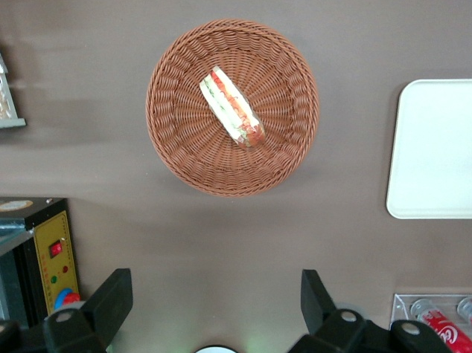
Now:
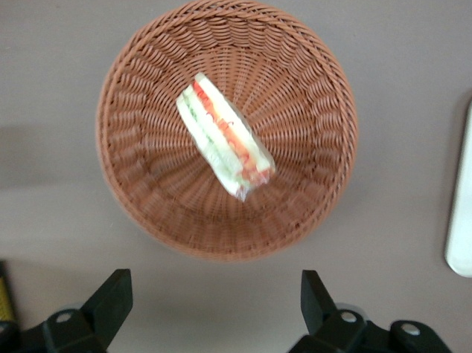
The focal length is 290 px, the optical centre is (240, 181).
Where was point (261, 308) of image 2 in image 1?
[253, 240]
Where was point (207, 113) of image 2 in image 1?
[220, 91]
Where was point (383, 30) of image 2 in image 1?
[339, 42]
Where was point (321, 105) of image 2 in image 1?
[297, 90]
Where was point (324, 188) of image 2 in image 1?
[297, 147]
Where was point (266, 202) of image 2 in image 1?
[258, 159]
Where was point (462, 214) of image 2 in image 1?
[397, 173]
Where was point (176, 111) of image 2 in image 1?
[199, 92]
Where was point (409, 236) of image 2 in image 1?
[360, 189]
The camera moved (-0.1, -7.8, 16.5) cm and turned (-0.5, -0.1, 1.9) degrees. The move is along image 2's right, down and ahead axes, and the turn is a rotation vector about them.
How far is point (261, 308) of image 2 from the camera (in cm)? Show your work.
In image 1: (253, 240)
Lens distortion: small
Without the rotation = (253, 240) rotated by (0.5, 0.1, -1.9) degrees = (255, 237)
Shift in y = 237 − 308 = -71 px
Pixels from centre = 237 − 181 = 56 px
Depth = (focal length × move down − pixels from centre × move ahead) / shift = (290 × (-7.8) − 56 × 16.5) / (-71) = (-2262 − 924) / (-71) = -3186 / (-71) = 44.9 cm
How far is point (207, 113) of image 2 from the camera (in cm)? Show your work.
In image 1: (220, 91)
Lens distortion: small
Without the rotation = (220, 91) rotated by (0.5, 0.1, -1.9) degrees = (217, 89)
Shift in y = 89 − 113 = -24 px
Pixels from centre = 89 − 181 = -92 px
Depth = (focal length × move down − pixels from centre × move ahead) / shift = (290 × (-7.8) − (-92) × 16.5) / (-24) = (-2262 − (-1518)) / (-24) = -744 / (-24) = 31.0 cm
